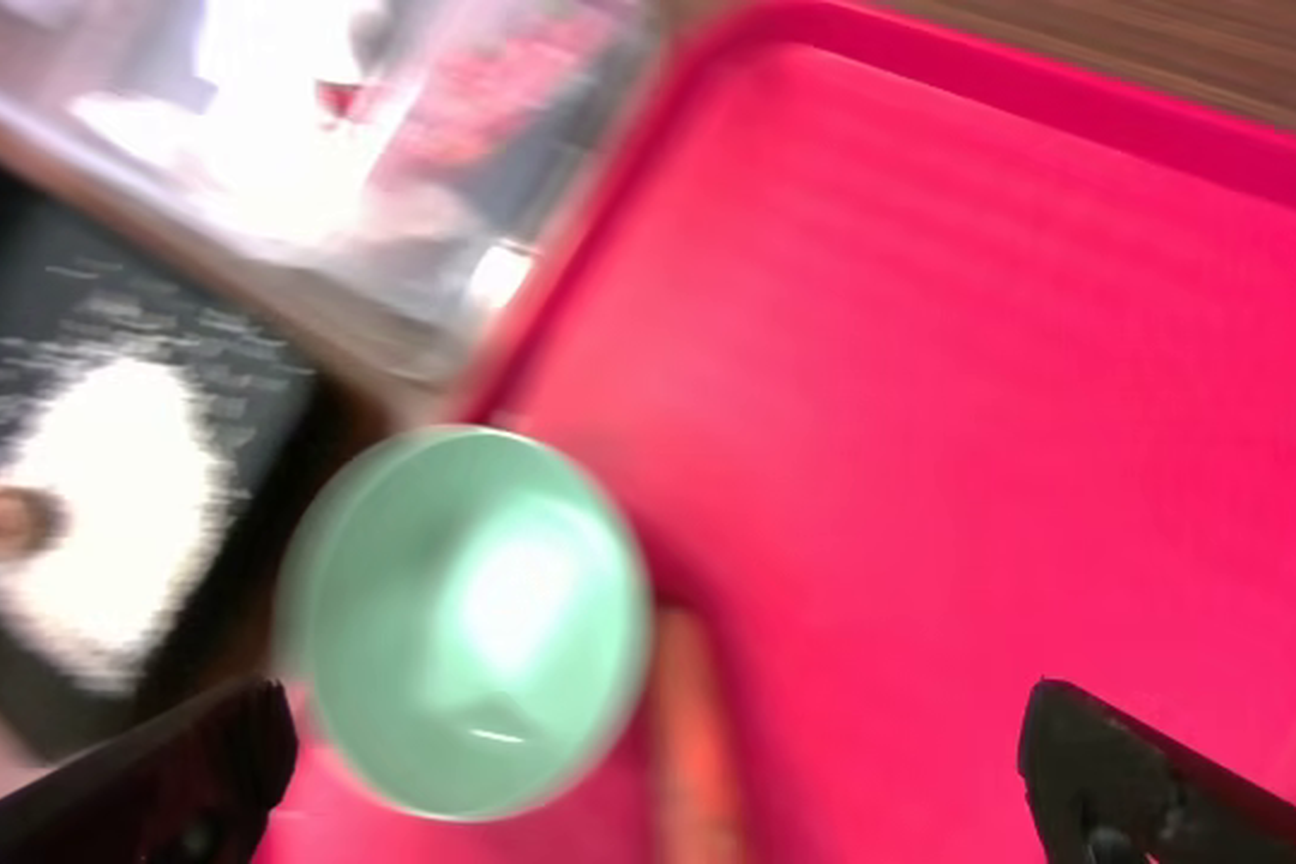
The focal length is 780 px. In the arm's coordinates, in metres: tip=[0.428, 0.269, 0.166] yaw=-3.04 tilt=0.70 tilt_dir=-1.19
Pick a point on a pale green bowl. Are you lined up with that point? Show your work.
Pale green bowl: at (464, 591)
Spot straight below the gripper: (773, 654)
Error right in the image ≈ -0.113 m
Error up in the image ≈ 0.022 m
Image right, in the arm's axes = (cos(yaw), sin(yaw)) = (cos(-3.04), sin(-3.04)) = (-0.995, -0.101)
Image up, in the arm's axes = (-sin(yaw), cos(yaw)) = (0.101, -0.995)
Move = error right × image right + error up × image up = -0.113 × (-0.995, -0.101) + 0.022 × (0.101, -0.995) = (0.115, -0.010) m
Goal = tip + move = (0.428, 0.269) + (0.115, -0.010) = (0.543, 0.259) m
Length of the move = √(0.115² + (-0.010)²) = 0.115 m
Lined up (within 0.02 m)? 0.115 ≥ 0.02, so no
